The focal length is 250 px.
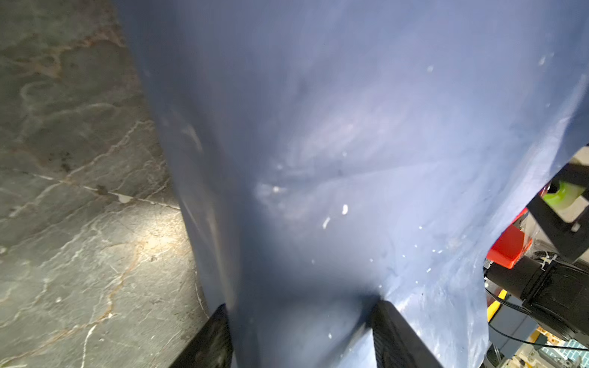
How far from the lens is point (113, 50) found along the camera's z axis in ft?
0.262

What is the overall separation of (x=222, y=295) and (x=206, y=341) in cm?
1.2

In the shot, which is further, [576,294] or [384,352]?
[576,294]

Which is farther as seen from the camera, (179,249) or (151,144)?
(179,249)

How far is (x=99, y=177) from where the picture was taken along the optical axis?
0.302 ft

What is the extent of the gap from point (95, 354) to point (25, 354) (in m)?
0.024

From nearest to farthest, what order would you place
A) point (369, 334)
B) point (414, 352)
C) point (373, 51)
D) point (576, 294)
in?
1. point (373, 51)
2. point (414, 352)
3. point (369, 334)
4. point (576, 294)

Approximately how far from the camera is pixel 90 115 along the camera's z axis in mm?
84

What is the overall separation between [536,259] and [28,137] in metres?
0.548

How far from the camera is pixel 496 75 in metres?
0.052

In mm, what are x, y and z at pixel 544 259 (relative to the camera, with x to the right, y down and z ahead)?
(366, 103, 357)

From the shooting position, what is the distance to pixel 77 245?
3.83 inches

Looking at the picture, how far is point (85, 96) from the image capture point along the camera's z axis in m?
0.081

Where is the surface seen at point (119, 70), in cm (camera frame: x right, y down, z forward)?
(-5.6, -3.4, 8.2)

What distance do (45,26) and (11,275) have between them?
0.256 feet

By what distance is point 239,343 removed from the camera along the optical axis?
3.08 inches

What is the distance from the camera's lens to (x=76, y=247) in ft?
0.320
